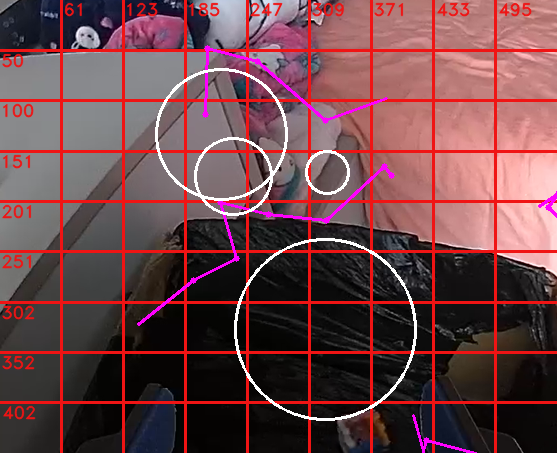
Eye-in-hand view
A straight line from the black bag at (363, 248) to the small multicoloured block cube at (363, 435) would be 18.9 centimetres long.
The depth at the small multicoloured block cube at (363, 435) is 43.8 centimetres.
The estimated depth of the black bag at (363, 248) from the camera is 38.3 centimetres.
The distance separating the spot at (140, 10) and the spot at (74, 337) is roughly 47.5 centimetres.
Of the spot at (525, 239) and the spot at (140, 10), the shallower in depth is the spot at (140, 10).
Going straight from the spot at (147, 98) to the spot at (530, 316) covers 35.0 centimetres.
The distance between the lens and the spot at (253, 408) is 48.6 centimetres.
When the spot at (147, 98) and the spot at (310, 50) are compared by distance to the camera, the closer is the spot at (147, 98).
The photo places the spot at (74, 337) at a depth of 35.4 centimetres.
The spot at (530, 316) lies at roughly 30.4 centimetres from the camera.
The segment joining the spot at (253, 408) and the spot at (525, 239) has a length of 55.7 centimetres.
